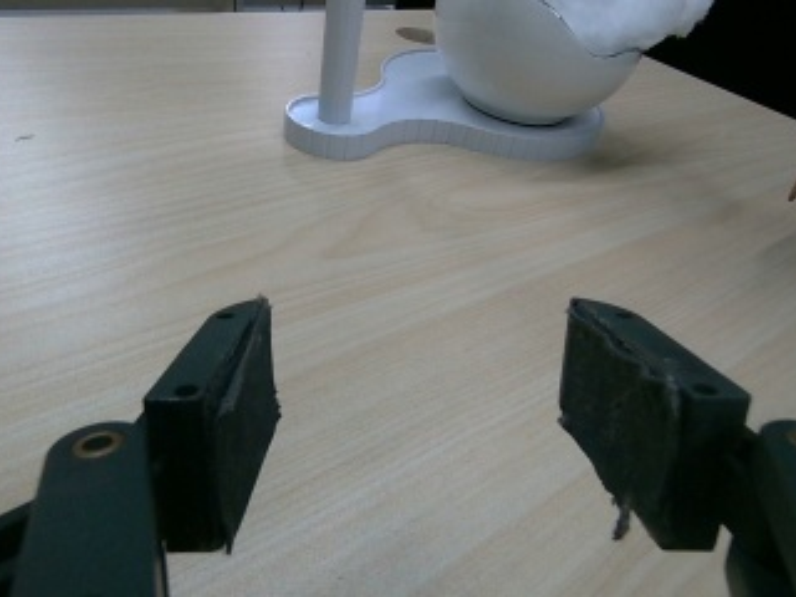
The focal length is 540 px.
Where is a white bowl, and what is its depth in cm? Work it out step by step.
Position in the image: (528, 75)
Endpoints: (444, 62), (638, 62)
Apparent span = 638 - 444 = 194 px
Real span ≈ 11.7 cm
Distance = focal length × real span / apparent span = 540 × 11.7 / 194 = 32.6 cm
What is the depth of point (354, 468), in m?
0.17
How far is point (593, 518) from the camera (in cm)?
16.6
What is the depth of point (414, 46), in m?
0.50
